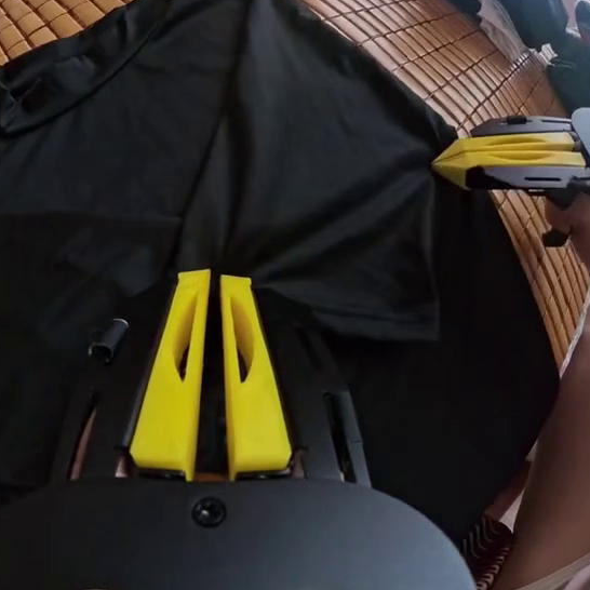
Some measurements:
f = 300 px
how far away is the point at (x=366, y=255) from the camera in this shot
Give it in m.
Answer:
approx. 0.199 m
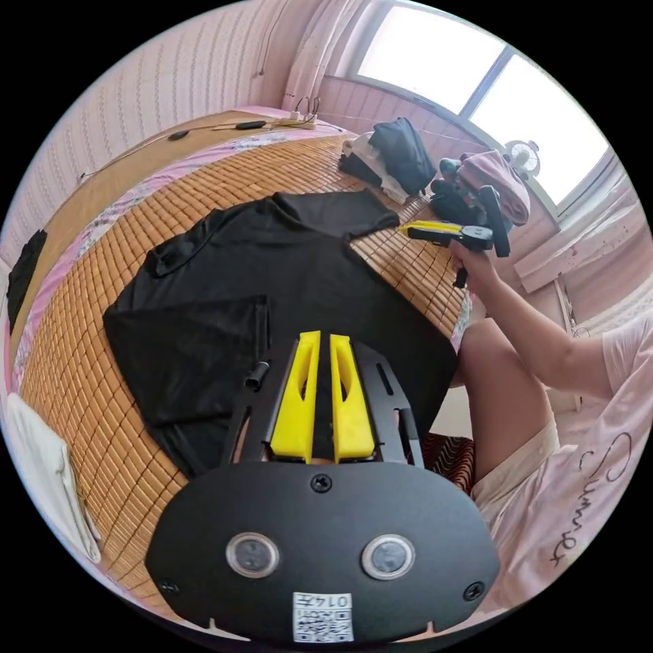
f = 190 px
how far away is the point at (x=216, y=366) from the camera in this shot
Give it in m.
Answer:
approx. 0.229 m
